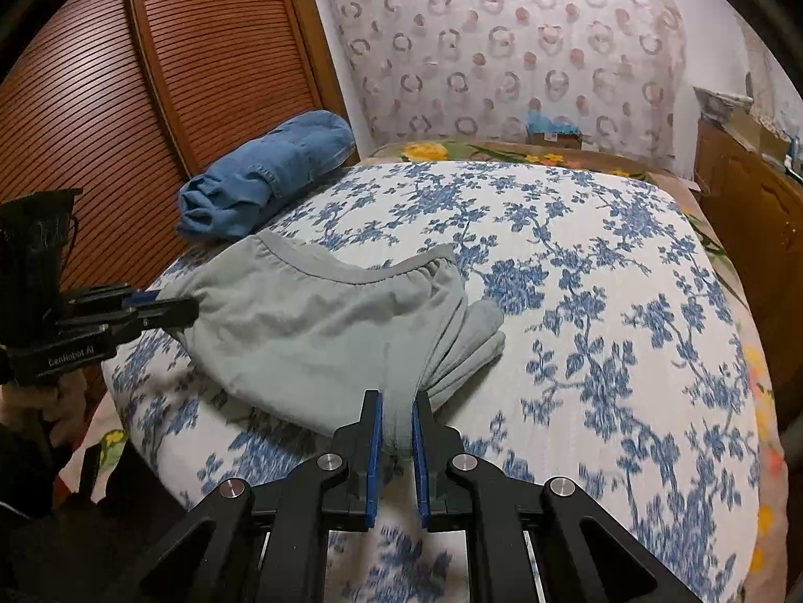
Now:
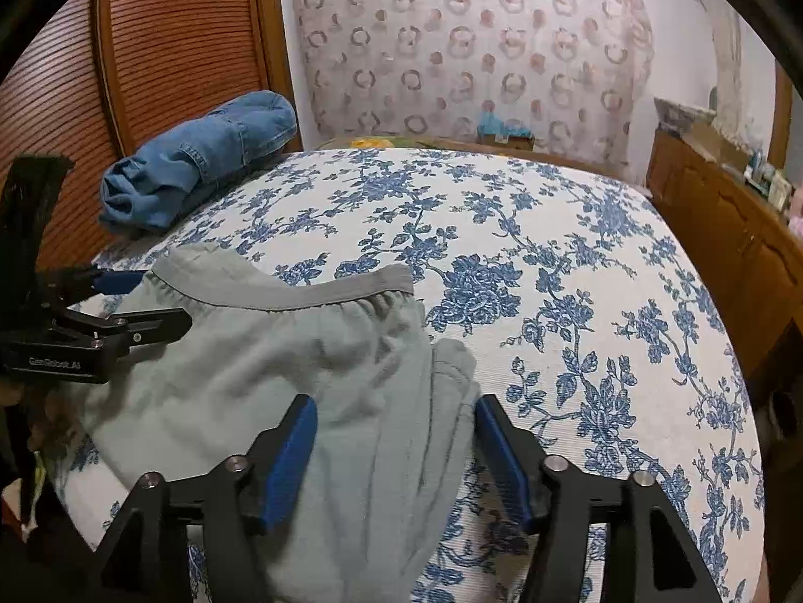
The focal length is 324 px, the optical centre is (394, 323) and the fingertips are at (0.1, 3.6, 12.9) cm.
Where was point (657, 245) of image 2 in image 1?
[676, 244]
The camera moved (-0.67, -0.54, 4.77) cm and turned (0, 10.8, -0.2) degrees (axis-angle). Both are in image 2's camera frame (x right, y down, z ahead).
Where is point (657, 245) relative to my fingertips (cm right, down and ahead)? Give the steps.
Match in image 1: (676, 244)
Lens distortion: too large to triangulate
Depth by eye ≈ 20.0 cm
Right of the camera ≈ 22.3 cm
Down from the camera ≈ -6.6 cm
From the fingertips = (right, down, depth) − fingertips = (22.3, -6.6, 20.0) − (0.1, 3.6, 12.9) = (22.2, -10.2, 7.1) cm
Would closing now pinch that exact spot? no
